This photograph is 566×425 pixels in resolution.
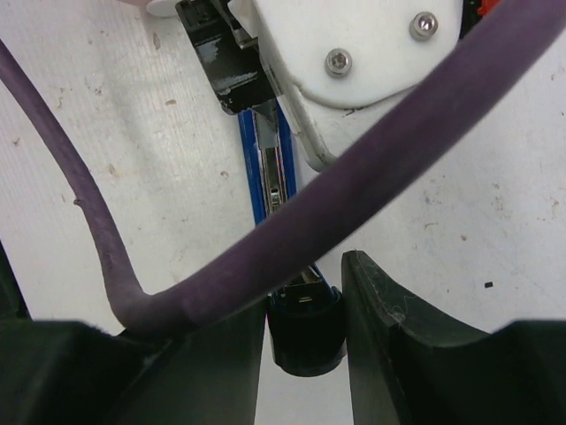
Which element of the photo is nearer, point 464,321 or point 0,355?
point 0,355

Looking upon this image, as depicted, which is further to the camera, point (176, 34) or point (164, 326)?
point (176, 34)

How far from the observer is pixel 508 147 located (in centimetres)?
27.0

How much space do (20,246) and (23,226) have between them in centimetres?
1.6

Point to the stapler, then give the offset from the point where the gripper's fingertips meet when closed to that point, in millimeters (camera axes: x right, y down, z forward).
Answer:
[307,341], offset (-1, 22, -30)

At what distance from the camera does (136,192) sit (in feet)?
0.951

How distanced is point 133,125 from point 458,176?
240mm

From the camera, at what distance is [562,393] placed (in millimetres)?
29

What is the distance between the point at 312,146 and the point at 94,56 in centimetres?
25.0

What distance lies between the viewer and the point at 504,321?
290mm

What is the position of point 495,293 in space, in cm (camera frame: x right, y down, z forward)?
(16.6, 6.3, 28.7)

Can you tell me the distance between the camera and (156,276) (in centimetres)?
29.9

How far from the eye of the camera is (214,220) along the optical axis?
0.951 ft

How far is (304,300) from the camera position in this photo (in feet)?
0.415

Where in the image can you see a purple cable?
(364,195)

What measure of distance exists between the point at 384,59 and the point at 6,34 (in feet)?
0.998

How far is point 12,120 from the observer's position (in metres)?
0.287

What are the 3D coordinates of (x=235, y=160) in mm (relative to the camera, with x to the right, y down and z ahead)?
(-34, -38, 282)
